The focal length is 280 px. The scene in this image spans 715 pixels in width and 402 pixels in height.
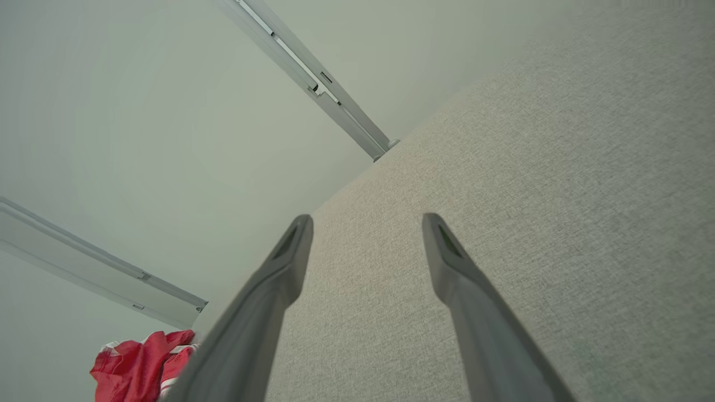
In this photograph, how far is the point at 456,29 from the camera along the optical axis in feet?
2.10

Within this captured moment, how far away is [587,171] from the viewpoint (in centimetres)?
19.2

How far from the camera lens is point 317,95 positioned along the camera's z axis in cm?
71.6

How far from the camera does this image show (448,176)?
294 mm

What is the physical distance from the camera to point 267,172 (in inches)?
32.95

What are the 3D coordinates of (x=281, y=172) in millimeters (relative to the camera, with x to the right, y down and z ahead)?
(-228, -82, 840)

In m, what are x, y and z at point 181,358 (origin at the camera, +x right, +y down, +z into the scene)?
(-0.302, 0.274, 0.461)

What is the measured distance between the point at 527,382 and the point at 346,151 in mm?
778

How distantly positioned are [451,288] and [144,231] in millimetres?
1171

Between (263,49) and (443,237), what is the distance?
71.2 cm

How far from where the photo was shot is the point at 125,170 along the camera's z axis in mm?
818

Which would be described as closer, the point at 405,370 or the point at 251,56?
the point at 405,370

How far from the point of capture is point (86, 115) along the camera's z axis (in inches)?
28.20

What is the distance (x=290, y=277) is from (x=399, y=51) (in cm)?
71.0

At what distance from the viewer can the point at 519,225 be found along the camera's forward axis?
0.20 m

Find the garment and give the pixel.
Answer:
[139, 358]

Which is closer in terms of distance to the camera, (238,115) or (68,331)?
(238,115)

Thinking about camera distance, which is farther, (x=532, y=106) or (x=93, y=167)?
(x=93, y=167)
